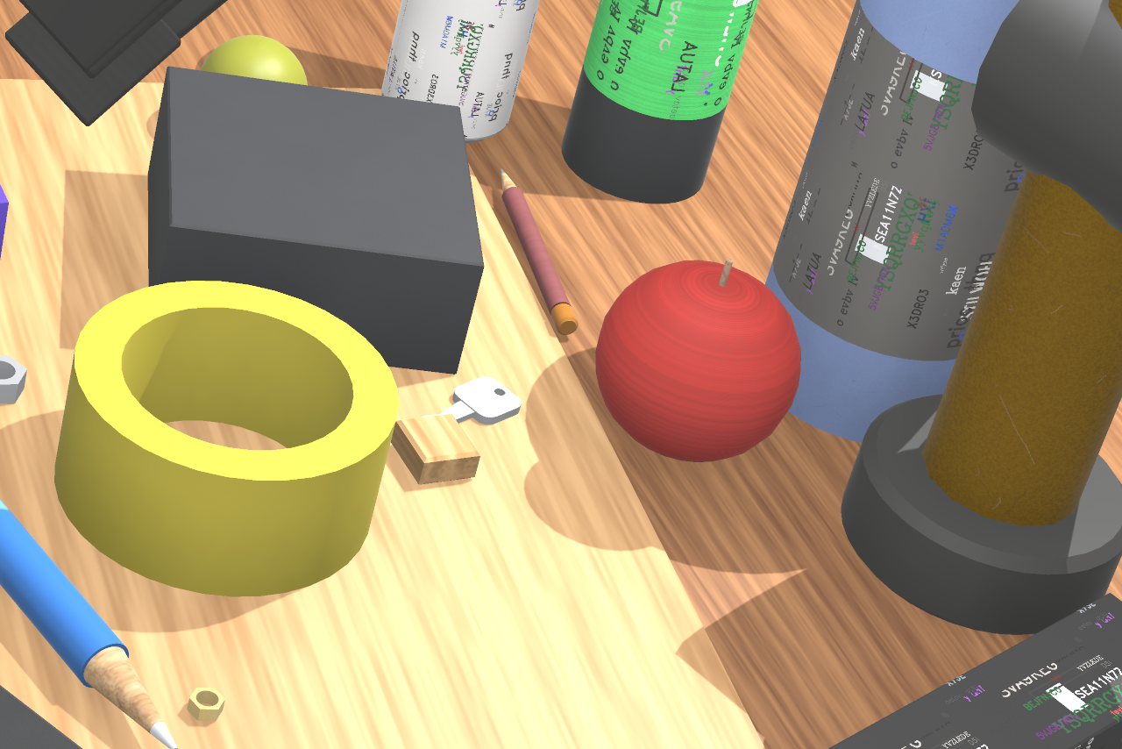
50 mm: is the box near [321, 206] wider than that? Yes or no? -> Yes
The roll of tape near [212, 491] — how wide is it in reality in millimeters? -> 104
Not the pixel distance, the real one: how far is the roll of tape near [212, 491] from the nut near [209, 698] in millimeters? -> 65
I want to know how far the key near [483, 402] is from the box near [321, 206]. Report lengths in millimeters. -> 90
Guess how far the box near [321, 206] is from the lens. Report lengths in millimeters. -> 1112
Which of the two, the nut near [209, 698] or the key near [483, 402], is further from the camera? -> key
